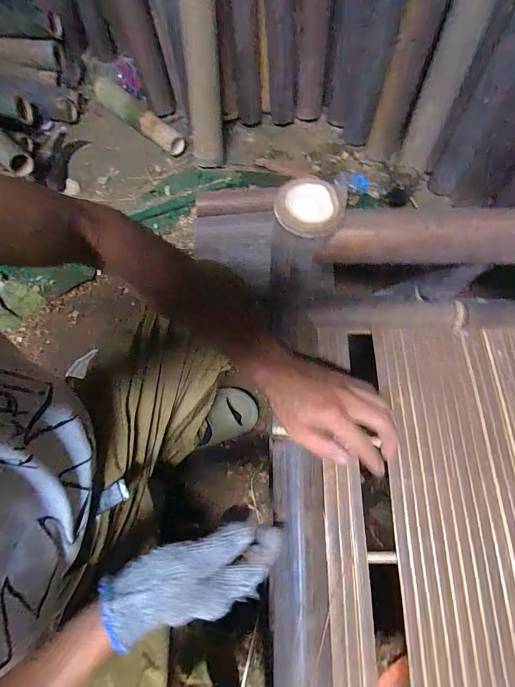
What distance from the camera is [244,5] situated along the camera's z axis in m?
0.765

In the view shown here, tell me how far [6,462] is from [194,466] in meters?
0.471

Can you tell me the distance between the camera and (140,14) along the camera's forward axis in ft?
2.733

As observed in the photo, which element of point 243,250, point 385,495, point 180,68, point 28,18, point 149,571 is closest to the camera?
point 149,571

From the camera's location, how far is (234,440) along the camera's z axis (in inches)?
27.73

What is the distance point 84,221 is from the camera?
11.61 inches

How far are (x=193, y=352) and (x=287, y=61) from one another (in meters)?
0.898

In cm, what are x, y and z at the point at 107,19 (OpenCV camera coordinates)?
(-42.1, -90.8, 90.7)

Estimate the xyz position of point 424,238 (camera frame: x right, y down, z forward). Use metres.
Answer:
(0.188, -0.118, 0.363)

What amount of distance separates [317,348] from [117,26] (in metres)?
1.106

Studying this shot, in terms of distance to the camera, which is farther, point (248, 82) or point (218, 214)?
point (248, 82)

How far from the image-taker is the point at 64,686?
0.253 m

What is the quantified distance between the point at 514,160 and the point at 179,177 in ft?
2.887

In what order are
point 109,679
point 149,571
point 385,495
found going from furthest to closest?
point 385,495 → point 109,679 → point 149,571

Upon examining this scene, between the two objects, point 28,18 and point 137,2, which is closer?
point 137,2

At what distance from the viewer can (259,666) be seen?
586mm

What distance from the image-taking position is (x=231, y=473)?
689 millimetres

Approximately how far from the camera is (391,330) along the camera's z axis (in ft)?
1.520

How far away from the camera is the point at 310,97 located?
1014 mm

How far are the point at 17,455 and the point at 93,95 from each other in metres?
1.130

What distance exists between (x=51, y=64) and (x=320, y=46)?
0.802 m

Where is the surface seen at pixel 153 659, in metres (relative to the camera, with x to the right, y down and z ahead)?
(-0.112, 0.342, 0.350)

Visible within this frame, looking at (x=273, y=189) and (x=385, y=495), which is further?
(x=273, y=189)
